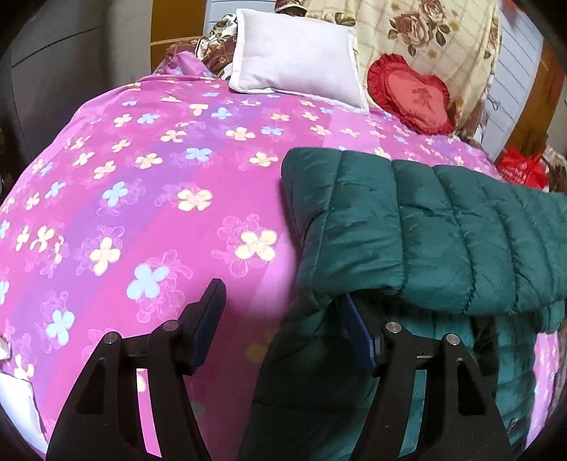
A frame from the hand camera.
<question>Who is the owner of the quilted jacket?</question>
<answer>The photo cannot tell.</answer>
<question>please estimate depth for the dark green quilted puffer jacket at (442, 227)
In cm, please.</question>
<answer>11.4 cm</answer>
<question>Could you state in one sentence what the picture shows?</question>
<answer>The picture shows black gripper fingers at a dark green quilted garment that is lying on a bed with a flowered pink cover.</answer>
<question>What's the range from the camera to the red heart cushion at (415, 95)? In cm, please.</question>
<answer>62.5 cm</answer>
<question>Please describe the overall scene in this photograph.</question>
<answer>A dark green quilted jacket lies on a bed covered with a pink floral spread. A white pillow, a red cushion and flower-patterned fabric are at the far end of the bed. Black gripper fingers reach in from the bottom edge of the view, close to the jacket.</answer>
